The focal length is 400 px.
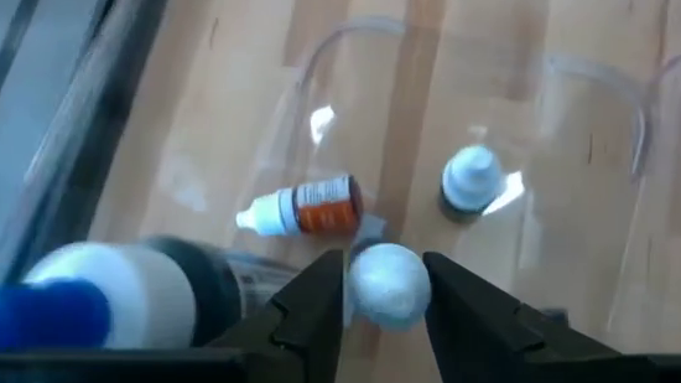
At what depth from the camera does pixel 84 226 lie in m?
0.179

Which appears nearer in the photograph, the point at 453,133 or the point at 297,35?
the point at 453,133

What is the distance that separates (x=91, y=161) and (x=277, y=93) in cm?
9.1

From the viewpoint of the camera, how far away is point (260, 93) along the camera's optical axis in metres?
0.180

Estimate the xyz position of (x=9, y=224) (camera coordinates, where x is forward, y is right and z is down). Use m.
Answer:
(0.174, -0.141, 0.014)

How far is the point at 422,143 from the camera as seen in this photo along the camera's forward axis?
6.29 inches

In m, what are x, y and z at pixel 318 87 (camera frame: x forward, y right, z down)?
(0.175, -0.009, -0.045)

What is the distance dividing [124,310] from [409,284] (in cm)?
5.4

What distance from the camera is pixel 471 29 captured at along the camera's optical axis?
0.169 metres

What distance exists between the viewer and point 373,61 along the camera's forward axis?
17.3cm

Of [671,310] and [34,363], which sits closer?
[34,363]

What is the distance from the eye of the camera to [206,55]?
190mm

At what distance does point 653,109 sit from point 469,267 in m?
0.091

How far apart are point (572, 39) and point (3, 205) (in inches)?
9.86

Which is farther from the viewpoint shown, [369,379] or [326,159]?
[326,159]

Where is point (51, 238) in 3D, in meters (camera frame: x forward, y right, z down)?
(0.175, -0.125, 0.020)

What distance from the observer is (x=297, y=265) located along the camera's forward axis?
0.157 meters

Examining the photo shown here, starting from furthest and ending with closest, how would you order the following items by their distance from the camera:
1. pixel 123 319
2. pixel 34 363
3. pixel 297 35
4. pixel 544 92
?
pixel 297 35
pixel 544 92
pixel 123 319
pixel 34 363

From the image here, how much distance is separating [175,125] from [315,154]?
68mm

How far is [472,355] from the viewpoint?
7.3cm

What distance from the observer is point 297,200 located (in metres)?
0.142

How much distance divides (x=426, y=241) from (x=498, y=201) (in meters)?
0.031

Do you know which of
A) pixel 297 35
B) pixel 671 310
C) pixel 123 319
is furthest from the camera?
pixel 297 35
